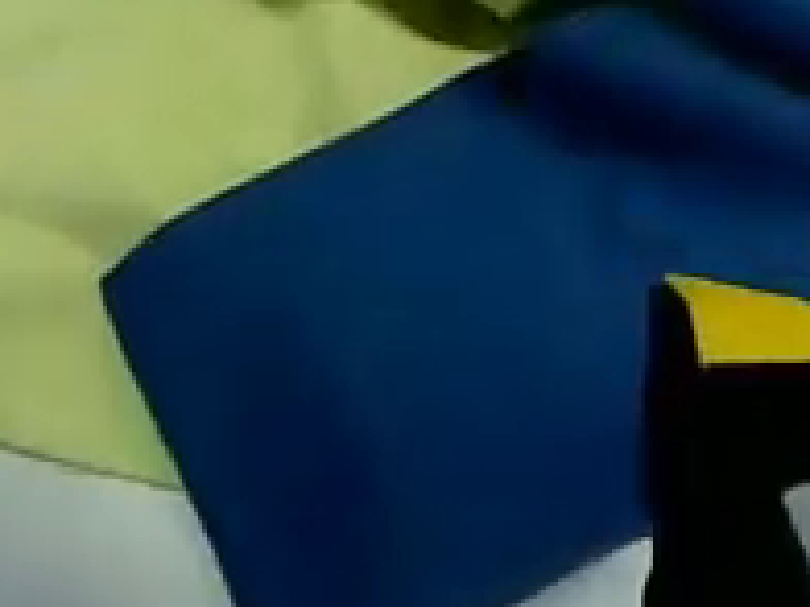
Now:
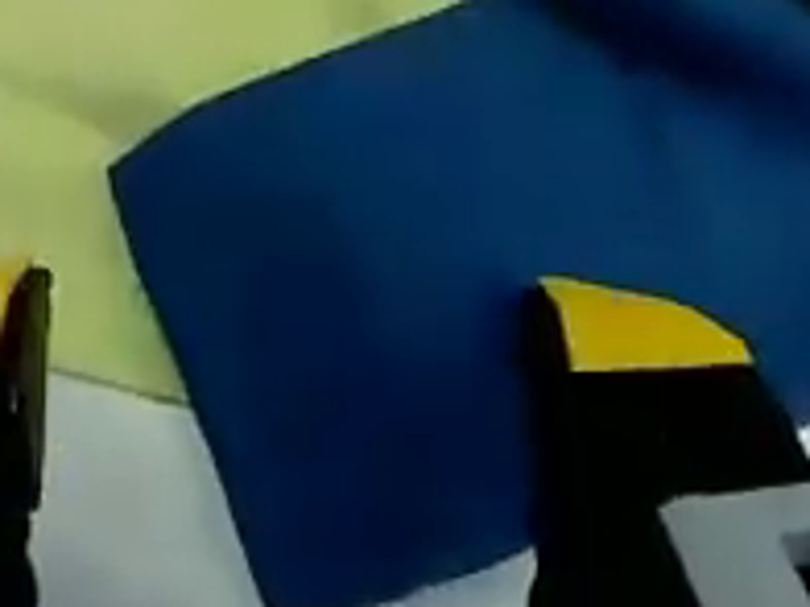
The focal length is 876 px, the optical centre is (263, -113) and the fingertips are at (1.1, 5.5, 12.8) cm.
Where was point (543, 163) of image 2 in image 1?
[506, 248]
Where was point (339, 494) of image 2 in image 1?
[329, 566]
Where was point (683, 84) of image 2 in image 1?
[646, 161]
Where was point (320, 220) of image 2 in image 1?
[291, 319]
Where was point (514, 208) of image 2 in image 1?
[479, 294]
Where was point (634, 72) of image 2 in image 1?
[593, 154]
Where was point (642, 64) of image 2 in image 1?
[601, 145]
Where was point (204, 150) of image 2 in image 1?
[187, 259]
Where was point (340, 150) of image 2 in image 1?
[315, 251]
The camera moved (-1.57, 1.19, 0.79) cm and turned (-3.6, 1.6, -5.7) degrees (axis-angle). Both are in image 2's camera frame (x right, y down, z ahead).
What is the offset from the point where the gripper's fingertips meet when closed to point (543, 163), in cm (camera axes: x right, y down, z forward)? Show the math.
In image 1: (506, 248)
Lens distortion: large, but it has little effect on this depth
With the camera's turn undone = (506, 248) rotated by (3.6, -1.6, 5.7) degrees = (441, 203)
Parallax in x = 441 − 543 = -102 px
Pixels from centre = 441 − 263 = 178 px
Depth = (focal length × move right − pixels from centre × move ahead) ÷ parallax = (876 × (-1.57) − 178 × 0.79) ÷ (-102) = (-1375.32 − 140.62) ÷ (-102) = -1515.94 ÷ (-102) = 14.9 cm
Right of the camera ≈ 5.1 cm
Down from the camera ≈ 5.1 cm
Offset = (right, down, depth) − fingertips = (5.1, 5.1, 14.9) − (1.1, 5.5, 12.8) = (4.0, -0.4, 2.1) cm
Between the fingers? no
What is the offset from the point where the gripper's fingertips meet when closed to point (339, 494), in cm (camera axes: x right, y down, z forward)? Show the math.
In image 1: (329, 566)
Lens distortion: too large to triangulate
Depth by eye ≈ 10.6 cm
Right of the camera ≈ 1.1 cm
Down from the camera ≈ 9.0 cm
Offset = (right, down, depth) − fingertips = (1.1, 9.0, 10.6) − (1.1, 5.5, 12.8) = (0.0, 3.5, -2.2) cm
Between the fingers? no
